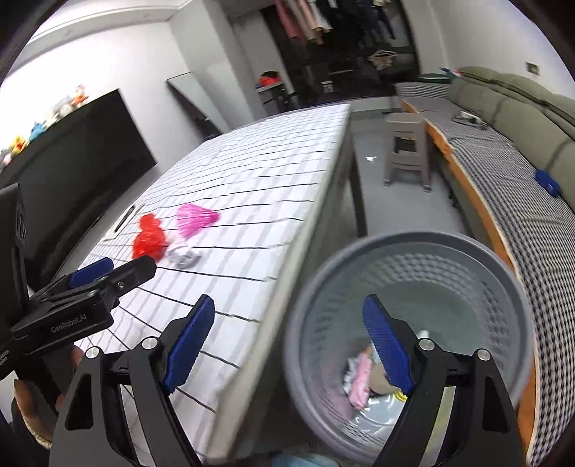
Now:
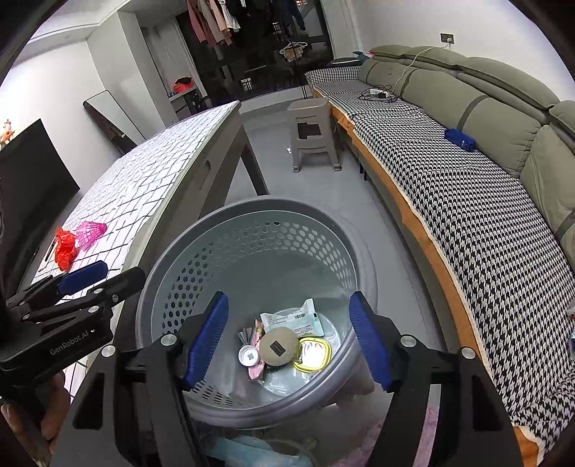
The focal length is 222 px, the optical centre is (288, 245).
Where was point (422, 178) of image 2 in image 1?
[519, 221]
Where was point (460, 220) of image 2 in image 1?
[547, 271]
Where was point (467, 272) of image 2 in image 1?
[544, 323]
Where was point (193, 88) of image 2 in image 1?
[280, 83]
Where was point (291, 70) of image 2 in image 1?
[378, 79]
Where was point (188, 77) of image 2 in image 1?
[275, 71]
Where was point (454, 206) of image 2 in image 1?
[543, 256]
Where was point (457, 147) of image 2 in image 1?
[545, 191]
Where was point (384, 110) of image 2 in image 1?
[478, 138]
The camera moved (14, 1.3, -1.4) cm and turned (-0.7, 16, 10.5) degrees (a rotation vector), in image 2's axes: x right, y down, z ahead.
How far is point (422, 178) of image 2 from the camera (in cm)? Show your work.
In image 1: (519, 221)
Lens distortion: too large to triangulate
Estimated depth: about 60.4 cm
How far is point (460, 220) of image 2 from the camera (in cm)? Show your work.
In image 1: (547, 271)
Lens distortion: too large to triangulate
Estimated depth: about 46.6 cm
